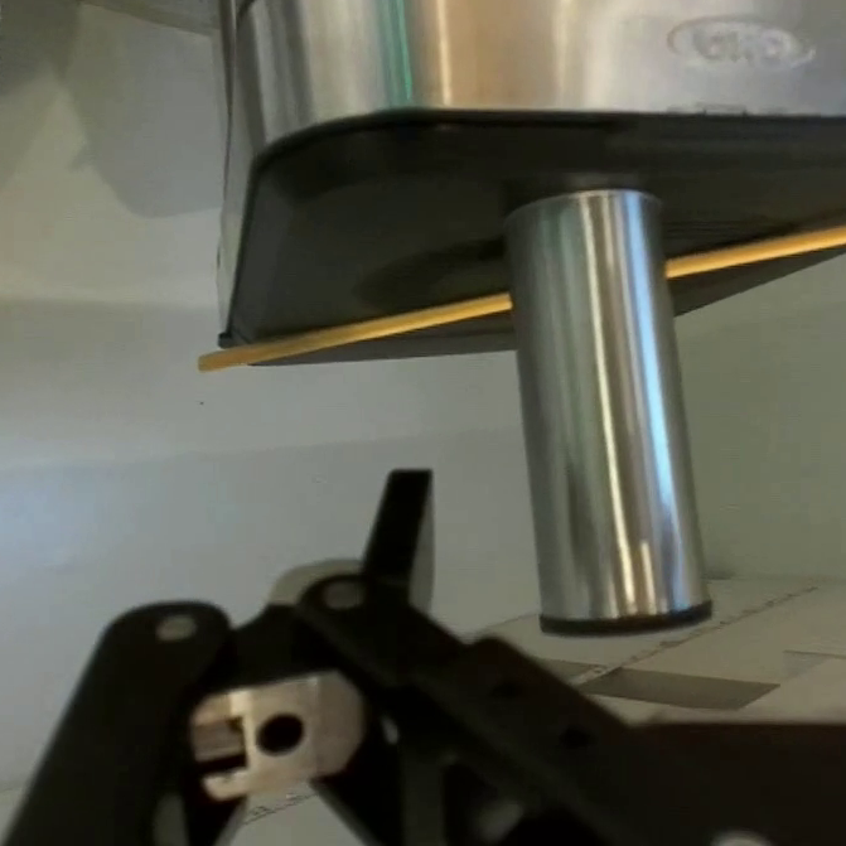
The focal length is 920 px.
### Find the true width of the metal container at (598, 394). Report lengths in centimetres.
3.0 cm.

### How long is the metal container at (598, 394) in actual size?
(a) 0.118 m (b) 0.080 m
b

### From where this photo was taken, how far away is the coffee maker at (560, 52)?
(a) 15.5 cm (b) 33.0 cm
a

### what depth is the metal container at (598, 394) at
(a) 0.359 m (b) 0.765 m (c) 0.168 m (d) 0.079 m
c

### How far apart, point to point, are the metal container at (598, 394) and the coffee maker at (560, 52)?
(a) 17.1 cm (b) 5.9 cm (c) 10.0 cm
b

